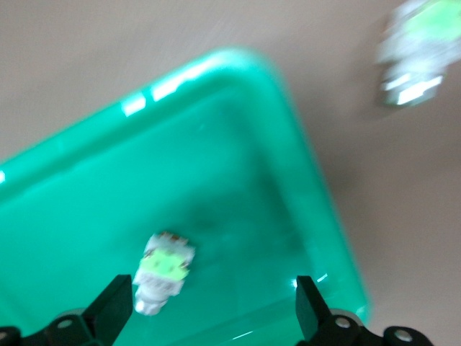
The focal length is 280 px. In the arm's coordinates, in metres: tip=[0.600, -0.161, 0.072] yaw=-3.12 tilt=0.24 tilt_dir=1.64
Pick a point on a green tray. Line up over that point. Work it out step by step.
Green tray: at (202, 156)
Spot straight below the gripper: (219, 220)
Error right in the image ≈ -0.011 m
Error up in the image ≈ 0.055 m
Image right, in the arm's axes = (cos(yaw), sin(yaw)) = (cos(-3.12), sin(-3.12)) = (-1.000, -0.022)
Image up, in the arm's axes = (-sin(yaw), cos(yaw)) = (0.022, -1.000)
Move = error right × image right + error up × image up = -0.011 × (-1.000, -0.022) + 0.055 × (0.022, -1.000) = (0.012, -0.055) m
Target = tip + move = (0.600, -0.161) + (0.012, -0.055) = (0.612, -0.216) m
Length of the move = √(0.012² + (-0.055)²) = 0.056 m
Already lined up (within 0.02 m)? 0.056 ≥ 0.02, so no
